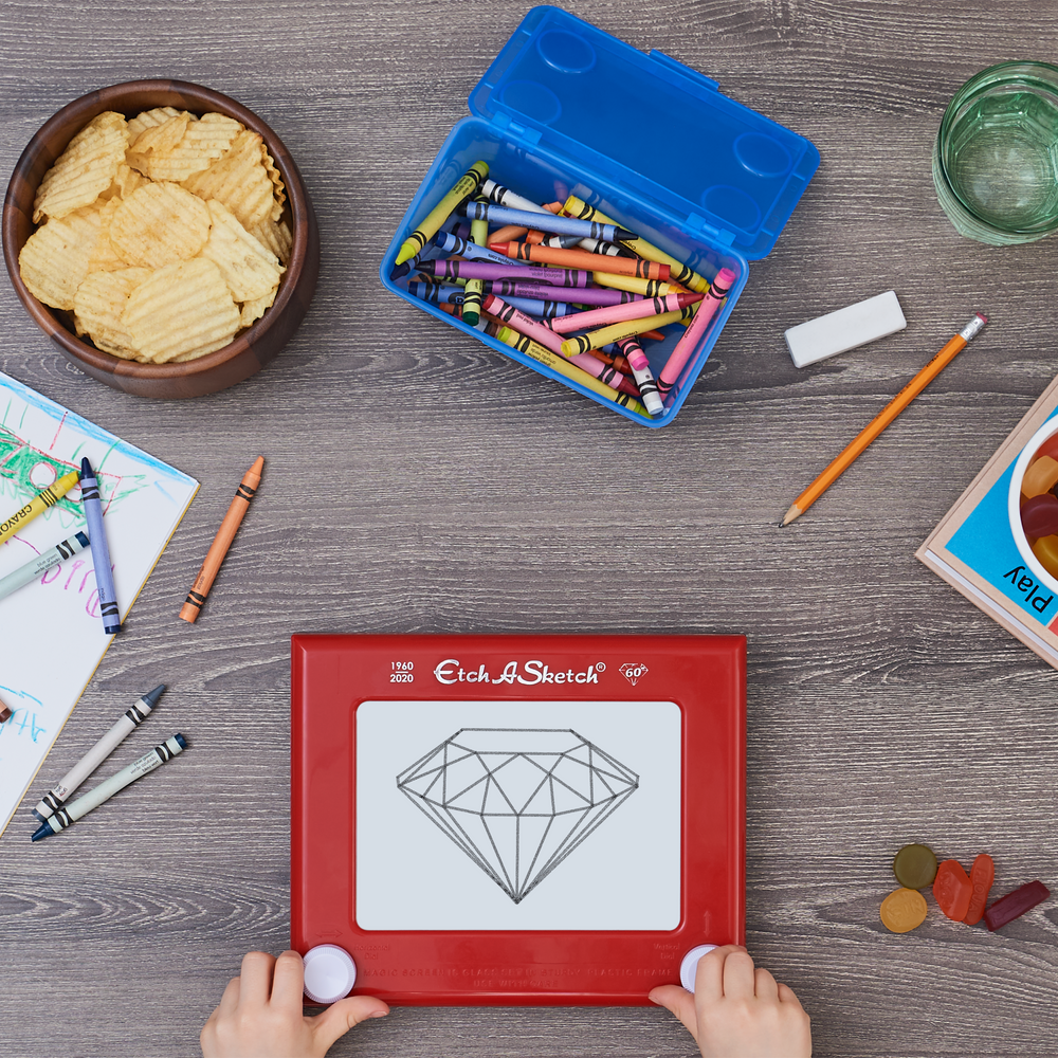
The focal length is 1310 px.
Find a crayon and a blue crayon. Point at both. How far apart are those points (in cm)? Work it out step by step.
Crayon: pixel (582, 259), depth ≈ 68.8 cm
Blue crayon: pixel (99, 549), depth ≈ 69.1 cm
Offset across the image ≈ 29.5 cm
Depth offset = 69.1 - 68.8 = 0.3 cm
Distance = √(offset across the image² + depth offset²) = √(29.5² + 0.3²) = 29.5 cm
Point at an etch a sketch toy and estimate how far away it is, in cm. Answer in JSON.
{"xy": [513, 814], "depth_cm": 67.0}
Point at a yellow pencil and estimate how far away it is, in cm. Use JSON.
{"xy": [882, 420], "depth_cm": 69.5}
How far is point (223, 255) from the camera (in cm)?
65.2
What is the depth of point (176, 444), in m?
0.700
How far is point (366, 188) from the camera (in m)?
0.708
